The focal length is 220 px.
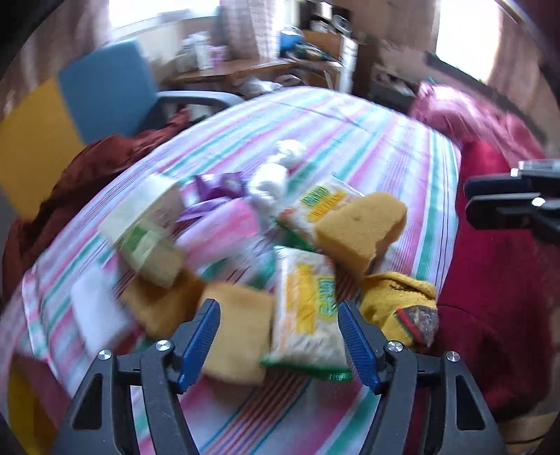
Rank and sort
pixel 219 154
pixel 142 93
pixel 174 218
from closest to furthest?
pixel 174 218 < pixel 219 154 < pixel 142 93

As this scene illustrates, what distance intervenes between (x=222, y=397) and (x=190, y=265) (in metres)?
0.11

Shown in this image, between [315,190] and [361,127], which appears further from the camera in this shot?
[361,127]

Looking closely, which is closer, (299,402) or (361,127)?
(299,402)

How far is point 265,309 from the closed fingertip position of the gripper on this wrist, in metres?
0.02

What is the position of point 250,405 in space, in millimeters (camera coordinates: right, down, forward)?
(-21, 121, 128)

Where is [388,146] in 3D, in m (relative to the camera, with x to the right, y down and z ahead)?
(0.205, -0.185, 0.334)

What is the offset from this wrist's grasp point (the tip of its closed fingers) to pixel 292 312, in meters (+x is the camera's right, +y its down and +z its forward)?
(0.009, 0.009, 0.005)

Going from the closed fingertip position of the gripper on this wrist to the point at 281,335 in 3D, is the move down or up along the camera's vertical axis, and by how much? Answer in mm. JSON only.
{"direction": "down", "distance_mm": 21}

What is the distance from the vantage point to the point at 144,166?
310 millimetres

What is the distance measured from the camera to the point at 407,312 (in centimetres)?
12.6

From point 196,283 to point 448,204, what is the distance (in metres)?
0.34

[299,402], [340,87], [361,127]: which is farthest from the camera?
[340,87]

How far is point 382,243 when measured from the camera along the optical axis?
0.517 feet

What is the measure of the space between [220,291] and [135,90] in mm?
921

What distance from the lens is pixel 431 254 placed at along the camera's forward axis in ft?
0.65

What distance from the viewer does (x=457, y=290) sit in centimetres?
12.4

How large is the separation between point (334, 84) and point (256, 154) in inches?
73.78

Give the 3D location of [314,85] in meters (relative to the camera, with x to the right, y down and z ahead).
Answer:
(0.315, -1.422, 1.509)

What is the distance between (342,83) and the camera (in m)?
1.58

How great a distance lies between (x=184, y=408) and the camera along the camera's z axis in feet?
0.40

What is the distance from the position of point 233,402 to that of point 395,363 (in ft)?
0.42

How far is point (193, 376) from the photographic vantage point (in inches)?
2.57

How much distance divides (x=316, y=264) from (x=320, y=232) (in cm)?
2.6

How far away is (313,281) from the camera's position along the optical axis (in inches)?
6.13

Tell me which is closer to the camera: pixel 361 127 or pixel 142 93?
pixel 361 127

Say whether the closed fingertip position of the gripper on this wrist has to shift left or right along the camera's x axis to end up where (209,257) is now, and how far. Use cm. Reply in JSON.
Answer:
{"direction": "left", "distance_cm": 5.4}
